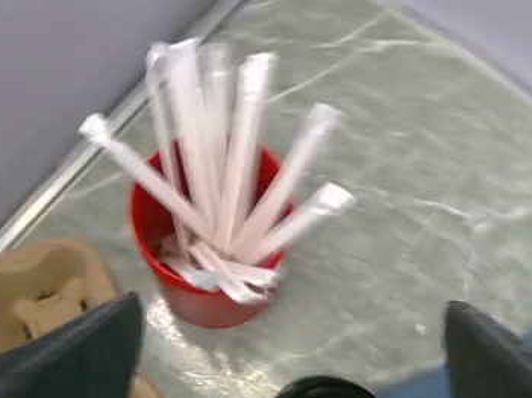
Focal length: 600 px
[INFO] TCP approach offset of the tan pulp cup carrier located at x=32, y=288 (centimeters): 17.8
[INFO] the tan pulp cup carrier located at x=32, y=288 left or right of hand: left
